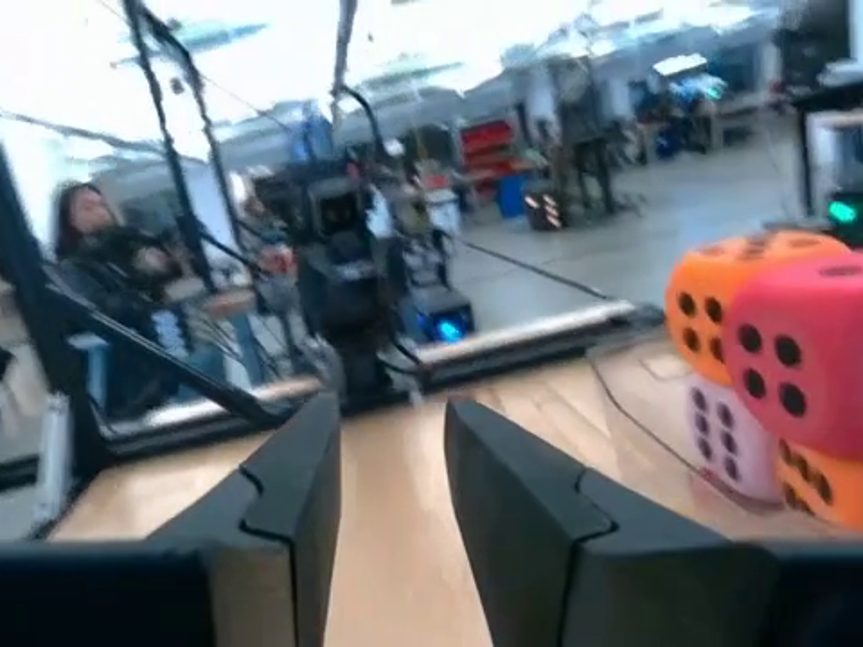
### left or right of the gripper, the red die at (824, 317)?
right

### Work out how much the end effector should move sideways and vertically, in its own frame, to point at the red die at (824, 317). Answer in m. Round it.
right: 0.21 m / down: 0.04 m

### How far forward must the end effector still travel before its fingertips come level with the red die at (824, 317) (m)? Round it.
about 0.15 m

